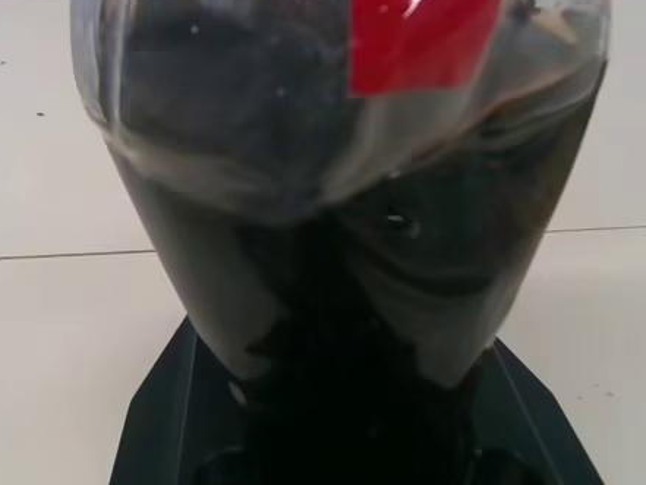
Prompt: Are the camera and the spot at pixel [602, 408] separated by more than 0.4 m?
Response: nope

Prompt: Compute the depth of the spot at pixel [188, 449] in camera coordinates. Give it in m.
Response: roughly 0.061 m

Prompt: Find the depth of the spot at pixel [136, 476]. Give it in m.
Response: roughly 0.059 m

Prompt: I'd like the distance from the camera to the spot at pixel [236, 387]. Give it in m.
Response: roughly 0.066 m

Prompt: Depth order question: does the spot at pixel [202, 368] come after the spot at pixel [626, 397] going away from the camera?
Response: nope

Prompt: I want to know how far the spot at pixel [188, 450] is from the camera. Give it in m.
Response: roughly 0.061 m

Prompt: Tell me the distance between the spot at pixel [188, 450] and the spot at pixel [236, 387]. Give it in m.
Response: roughly 0.009 m

